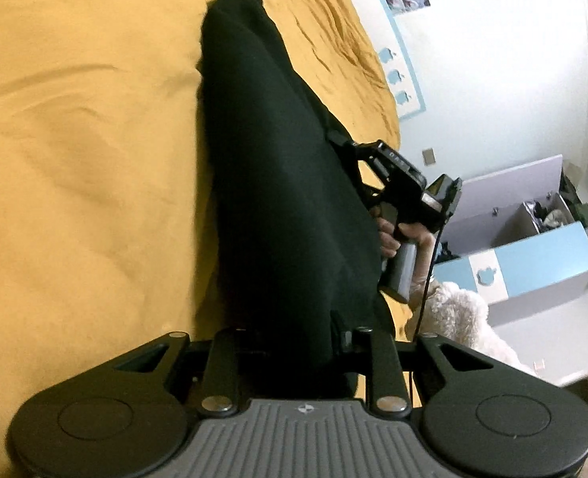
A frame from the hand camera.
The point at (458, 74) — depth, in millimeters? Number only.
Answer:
1620
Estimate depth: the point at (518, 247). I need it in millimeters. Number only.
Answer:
1632
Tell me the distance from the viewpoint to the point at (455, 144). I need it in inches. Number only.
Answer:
80.8
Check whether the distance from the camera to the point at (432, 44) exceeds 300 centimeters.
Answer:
nope
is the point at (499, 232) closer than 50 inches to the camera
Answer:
nope
